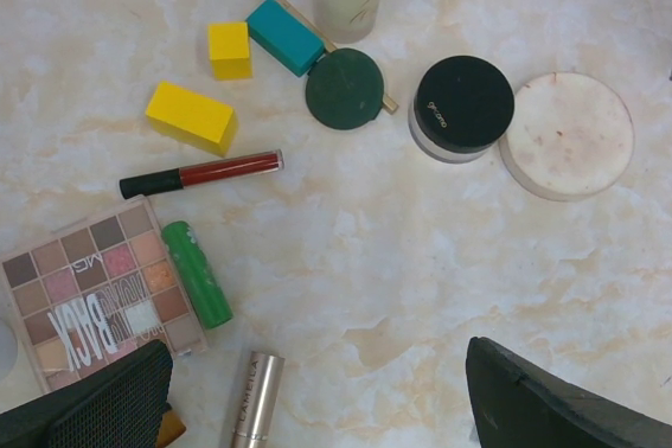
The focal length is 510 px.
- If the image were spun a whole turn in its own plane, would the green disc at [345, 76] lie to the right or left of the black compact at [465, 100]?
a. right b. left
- b. left
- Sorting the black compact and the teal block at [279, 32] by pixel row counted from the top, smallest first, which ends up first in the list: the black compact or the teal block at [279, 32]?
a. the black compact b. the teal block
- b. the teal block
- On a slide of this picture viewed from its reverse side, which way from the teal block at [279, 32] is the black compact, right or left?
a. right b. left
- b. left
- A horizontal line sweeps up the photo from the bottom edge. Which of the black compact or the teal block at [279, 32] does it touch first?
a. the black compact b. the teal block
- a. the black compact
